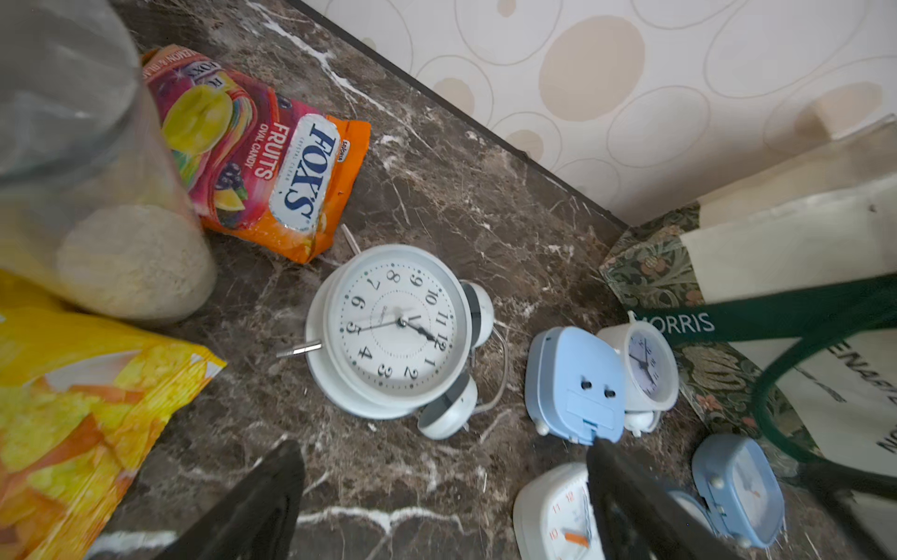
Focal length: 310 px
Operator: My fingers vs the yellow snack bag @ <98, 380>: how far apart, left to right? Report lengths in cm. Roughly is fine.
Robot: left 16
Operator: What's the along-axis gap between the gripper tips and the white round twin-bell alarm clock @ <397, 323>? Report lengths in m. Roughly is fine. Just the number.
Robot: 0.11
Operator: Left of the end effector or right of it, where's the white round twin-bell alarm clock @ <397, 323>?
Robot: left
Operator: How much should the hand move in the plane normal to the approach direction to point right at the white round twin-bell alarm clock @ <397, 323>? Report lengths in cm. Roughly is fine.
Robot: left 3 / down 3
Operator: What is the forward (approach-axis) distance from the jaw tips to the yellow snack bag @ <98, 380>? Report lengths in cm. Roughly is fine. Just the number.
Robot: 5
